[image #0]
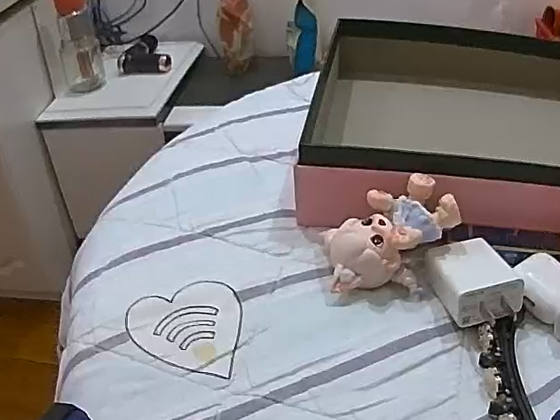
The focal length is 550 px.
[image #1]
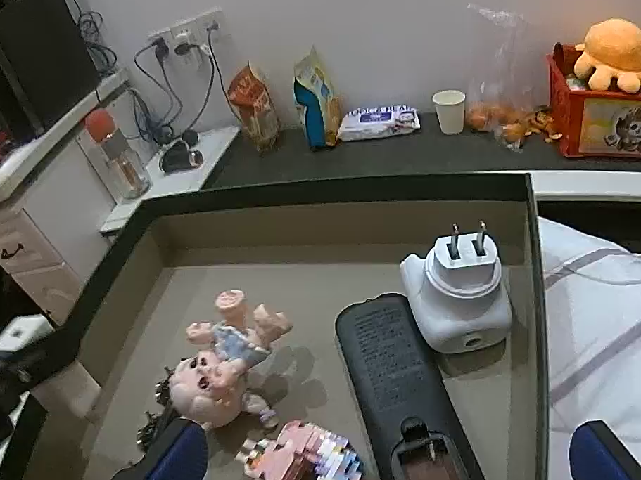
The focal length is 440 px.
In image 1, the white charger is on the right.
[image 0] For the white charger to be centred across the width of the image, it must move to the left.
